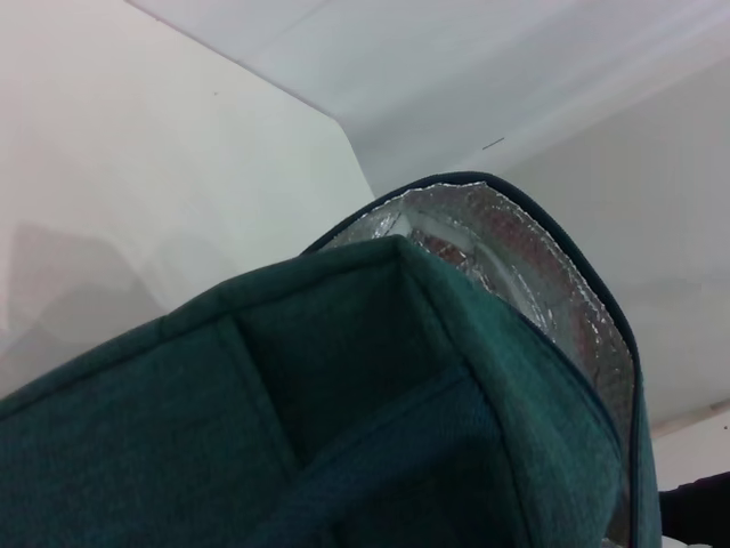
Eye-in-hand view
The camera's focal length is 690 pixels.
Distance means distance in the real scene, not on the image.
Please estimate how far the spot at pixel (335, 41) lies from the spot at pixel (475, 65). Roughly is fine.
Around 0.25 m, point to point.

Please tell me the depth of the spot at pixel (696, 446) as seen from the camera. Roughly is fine.
It's about 1.38 m away.

Can you tell how far the spot at pixel (475, 65) is from the camera? Roughly is fine.
It's about 0.83 m away.

Please tell me the depth of the spot at pixel (233, 73) as seen from the camera. Roughly is fine.
0.59 m, roughly.

camera to the spot at pixel (589, 120) distance pls
Roughly is fine.
Estimated at 1.29 m.

Of the spot at pixel (335, 41) and the spot at pixel (104, 180), which has the smaller depth?
The spot at pixel (104, 180) is the nearer one.

Tell me how far into the scene the spot at pixel (694, 250) sits, measured from the camera. Roughly is fine.
Close to 1.33 m.

